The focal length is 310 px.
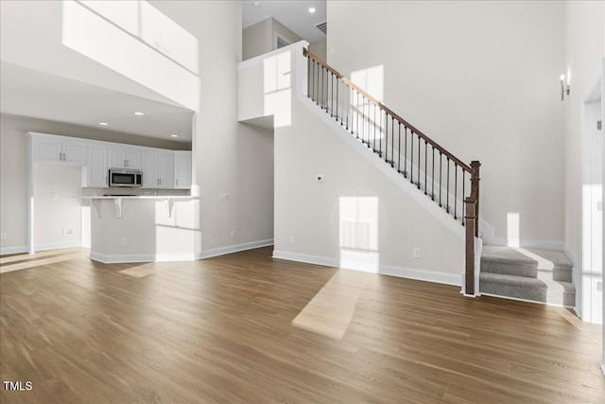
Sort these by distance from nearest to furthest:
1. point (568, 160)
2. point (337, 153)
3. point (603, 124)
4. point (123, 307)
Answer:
point (603, 124)
point (123, 307)
point (568, 160)
point (337, 153)

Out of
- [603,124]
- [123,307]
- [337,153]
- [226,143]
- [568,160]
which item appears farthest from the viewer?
[226,143]

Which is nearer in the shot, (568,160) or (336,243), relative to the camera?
(568,160)

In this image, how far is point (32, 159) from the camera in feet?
21.1

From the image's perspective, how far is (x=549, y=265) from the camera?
3641mm

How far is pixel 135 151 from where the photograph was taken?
317 inches

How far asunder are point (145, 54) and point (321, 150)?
325cm

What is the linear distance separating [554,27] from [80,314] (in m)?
7.10

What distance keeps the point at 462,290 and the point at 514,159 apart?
7.90ft

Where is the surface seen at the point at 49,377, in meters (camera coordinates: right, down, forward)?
(-1.63, 1.13, 2.01)

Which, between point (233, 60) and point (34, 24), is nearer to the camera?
point (34, 24)

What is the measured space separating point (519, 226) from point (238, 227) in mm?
5146

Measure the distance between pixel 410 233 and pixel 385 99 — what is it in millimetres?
2821

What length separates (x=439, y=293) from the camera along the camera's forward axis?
3.78 metres

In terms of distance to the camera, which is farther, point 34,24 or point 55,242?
point 55,242

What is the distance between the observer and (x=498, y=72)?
496 centimetres

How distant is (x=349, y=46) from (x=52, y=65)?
509cm

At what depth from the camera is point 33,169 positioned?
6.48m

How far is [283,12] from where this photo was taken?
7.97m

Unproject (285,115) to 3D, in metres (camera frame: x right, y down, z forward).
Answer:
(-0.31, -1.63, 5.93)

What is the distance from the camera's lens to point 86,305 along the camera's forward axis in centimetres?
337

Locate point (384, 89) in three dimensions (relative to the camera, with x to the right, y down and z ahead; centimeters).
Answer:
(158, -217, 602)

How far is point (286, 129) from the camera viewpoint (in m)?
5.93
